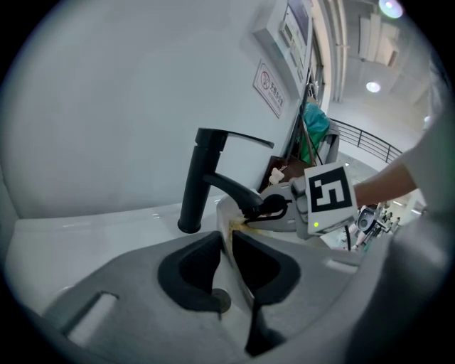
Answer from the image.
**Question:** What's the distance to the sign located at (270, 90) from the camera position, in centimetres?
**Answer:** 32.3 cm.

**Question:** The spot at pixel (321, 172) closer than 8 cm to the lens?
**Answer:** No.

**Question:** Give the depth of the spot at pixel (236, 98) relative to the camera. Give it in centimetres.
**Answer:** 25.2 cm.

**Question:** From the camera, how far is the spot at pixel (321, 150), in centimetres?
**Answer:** 56.4 cm.

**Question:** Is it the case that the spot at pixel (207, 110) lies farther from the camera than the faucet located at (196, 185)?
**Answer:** Yes.

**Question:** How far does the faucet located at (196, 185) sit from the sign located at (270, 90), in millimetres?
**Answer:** 448 mm.

